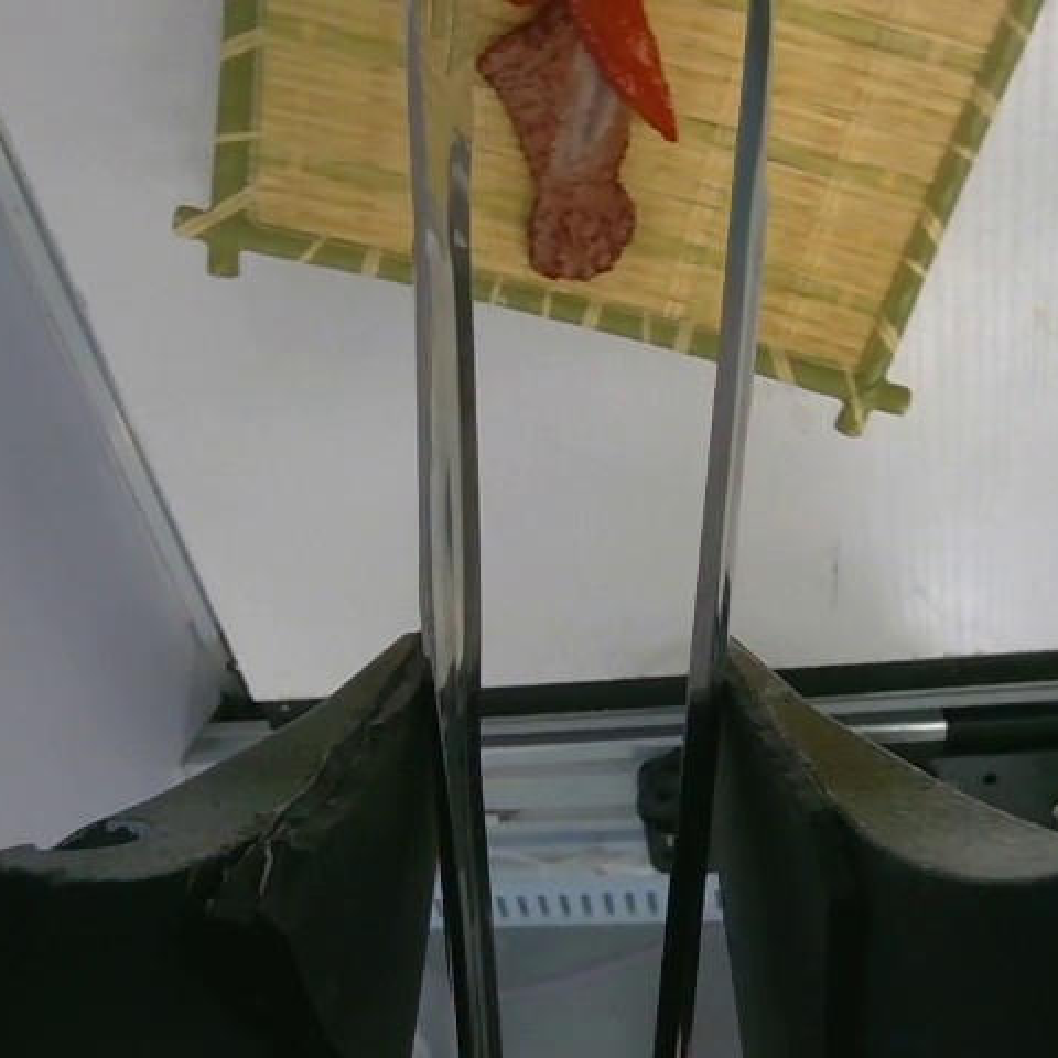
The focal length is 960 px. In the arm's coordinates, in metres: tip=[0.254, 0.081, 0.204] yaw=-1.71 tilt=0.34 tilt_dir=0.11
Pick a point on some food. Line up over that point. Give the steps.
Food: pixel (574, 166)
Spot straight below the gripper: (629, 308)
Error right in the image ≈ -0.017 m
Error up in the image ≈ 0.042 m
Image right, in the arm's axes = (cos(yaw), sin(yaw)) = (cos(-1.71), sin(-1.71)) = (-0.139, -0.990)
Image up, in the arm's axes = (-sin(yaw), cos(yaw)) = (0.990, -0.139)
Move = error right × image right + error up × image up = -0.017 × (-0.139, -0.990) + 0.042 × (0.990, -0.139) = (0.044, 0.011) m
Target = tip + move = (0.254, 0.081) + (0.044, 0.011) = (0.298, 0.092) m
Distance to move = √(0.044² + 0.011²) = 0.045 m
Lined up already (within 0.02 m)? 0.045 ≥ 0.02, so no
